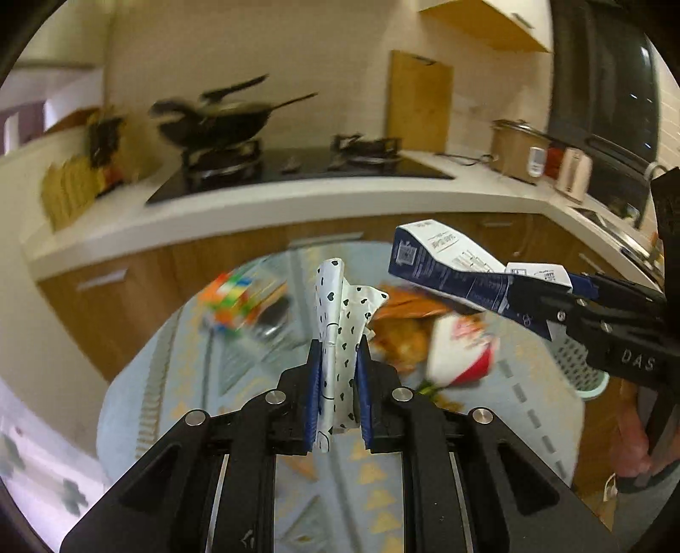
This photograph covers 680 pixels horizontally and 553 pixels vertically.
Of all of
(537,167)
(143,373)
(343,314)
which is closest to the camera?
(343,314)

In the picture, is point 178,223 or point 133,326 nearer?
point 178,223

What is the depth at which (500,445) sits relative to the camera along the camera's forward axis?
2.06 inches

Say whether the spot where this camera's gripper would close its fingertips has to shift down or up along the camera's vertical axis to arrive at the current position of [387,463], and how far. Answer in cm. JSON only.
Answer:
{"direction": "down", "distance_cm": 13.5}

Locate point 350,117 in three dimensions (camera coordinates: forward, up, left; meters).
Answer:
(0.867, 0.632, -0.041)

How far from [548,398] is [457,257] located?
0.843 ft

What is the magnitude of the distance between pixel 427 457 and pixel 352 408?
54mm

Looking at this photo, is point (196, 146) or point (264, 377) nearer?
point (264, 377)

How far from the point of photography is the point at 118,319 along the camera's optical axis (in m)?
0.420

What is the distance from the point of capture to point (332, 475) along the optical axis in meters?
0.190

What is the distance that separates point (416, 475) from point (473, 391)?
26.1cm

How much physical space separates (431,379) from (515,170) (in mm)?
974

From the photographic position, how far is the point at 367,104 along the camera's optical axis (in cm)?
84.9

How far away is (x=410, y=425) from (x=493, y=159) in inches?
45.18

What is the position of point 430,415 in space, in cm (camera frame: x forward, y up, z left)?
(6.7, -4.0, -2.7)

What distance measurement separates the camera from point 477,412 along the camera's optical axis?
0.216 feet

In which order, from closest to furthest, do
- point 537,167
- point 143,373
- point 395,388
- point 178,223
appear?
point 395,388 < point 143,373 < point 178,223 < point 537,167

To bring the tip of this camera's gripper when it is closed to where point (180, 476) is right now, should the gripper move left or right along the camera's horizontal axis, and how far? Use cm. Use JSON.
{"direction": "left", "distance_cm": 3.9}

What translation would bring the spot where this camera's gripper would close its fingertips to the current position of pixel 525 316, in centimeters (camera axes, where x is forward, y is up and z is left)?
(0.5, 1.3, -11.9)

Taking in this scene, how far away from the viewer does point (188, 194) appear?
1.381ft

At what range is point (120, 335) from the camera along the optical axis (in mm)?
441

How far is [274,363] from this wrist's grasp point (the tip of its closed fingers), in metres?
0.184

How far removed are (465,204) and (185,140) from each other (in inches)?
26.01

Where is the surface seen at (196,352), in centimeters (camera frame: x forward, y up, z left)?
(28.9, -9.0, 18.2)

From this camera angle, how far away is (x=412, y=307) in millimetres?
299

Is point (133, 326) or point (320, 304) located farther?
point (133, 326)

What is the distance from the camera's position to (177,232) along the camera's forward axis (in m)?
0.371
